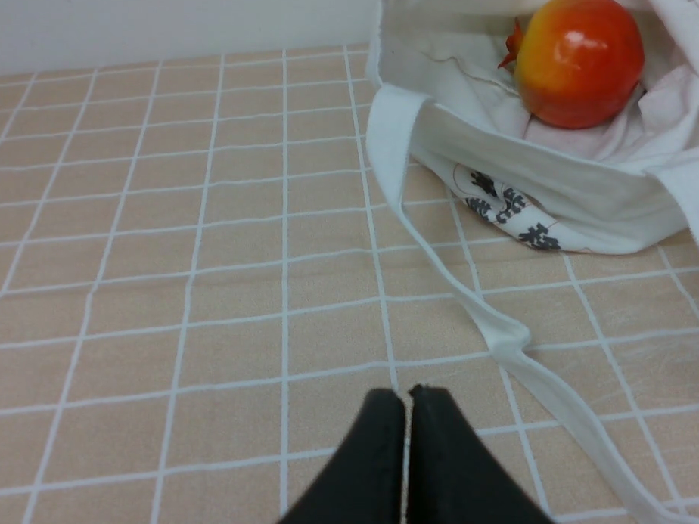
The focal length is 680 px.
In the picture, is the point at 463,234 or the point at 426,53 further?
the point at 426,53

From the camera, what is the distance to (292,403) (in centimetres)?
28.1

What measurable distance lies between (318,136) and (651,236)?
8.27 inches

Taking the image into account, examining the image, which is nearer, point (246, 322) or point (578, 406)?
point (578, 406)

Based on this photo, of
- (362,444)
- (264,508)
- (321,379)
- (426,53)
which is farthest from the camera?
(426,53)

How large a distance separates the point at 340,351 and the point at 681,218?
0.168 metres

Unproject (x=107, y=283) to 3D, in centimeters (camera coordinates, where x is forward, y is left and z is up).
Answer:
(34.1, 11.7, -1.0)

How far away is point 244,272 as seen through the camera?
0.342 m

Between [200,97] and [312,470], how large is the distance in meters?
0.303

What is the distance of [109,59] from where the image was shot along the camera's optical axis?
51.8 cm

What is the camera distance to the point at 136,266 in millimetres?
349

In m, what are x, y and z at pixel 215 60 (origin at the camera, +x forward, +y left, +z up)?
(0.520, 0.099, 0.151)

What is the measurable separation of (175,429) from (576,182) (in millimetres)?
199

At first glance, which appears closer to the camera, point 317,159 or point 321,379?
point 321,379

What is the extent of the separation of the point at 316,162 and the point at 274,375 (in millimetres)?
161

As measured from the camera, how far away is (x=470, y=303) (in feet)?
0.996

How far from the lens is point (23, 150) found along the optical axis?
0.437 metres

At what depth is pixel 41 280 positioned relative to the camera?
34.5 centimetres

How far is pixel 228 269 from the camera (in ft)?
1.128

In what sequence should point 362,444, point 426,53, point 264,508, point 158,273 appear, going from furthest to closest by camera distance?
point 426,53, point 158,273, point 264,508, point 362,444

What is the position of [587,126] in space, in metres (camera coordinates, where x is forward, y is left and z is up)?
(0.410, -0.145, 0.083)

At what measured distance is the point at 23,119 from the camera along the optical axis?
46.5 centimetres

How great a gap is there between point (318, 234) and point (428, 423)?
0.875 feet
